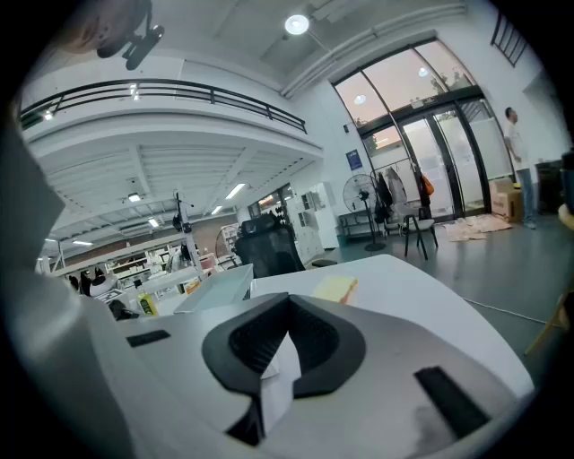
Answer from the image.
<question>please estimate depth for the spot at [259, 132]
In centimeters, please. Reply in plain English.</question>
<answer>The camera sees the spot at [259, 132] at a depth of 201 centimeters.</answer>
<question>nearer the camera? the spot at [323, 254] or the spot at [251, 212]
Reply in plain English.</question>
<answer>When the spot at [323, 254] and the spot at [251, 212] are compared by distance to the camera, the closer is the spot at [323, 254].</answer>
<question>How much distance lies between the spot at [251, 212] and the spot at [213, 224], point to point in centimeters? Reply in plain English.</question>
<answer>The spot at [213, 224] lies at a distance from the spot at [251, 212] of about 161 centimeters.</answer>
<question>From the camera, how far is the spot at [213, 224] in centimeters? Reply in plain English.</question>
<answer>The camera is separated from the spot at [213, 224] by 502 centimeters.</answer>
<question>What's the range from the camera to the spot at [255, 207] in centimeters? Reply in plain English.</question>
<answer>From where the picture was taken, the spot at [255, 207] is about 546 centimeters away.</answer>
<question>Looking at this photo, what's the depth of the spot at [291, 269] in centimeters? Reply in plain English.</question>
<answer>The spot at [291, 269] lies at roughly 111 centimeters from the camera.</answer>
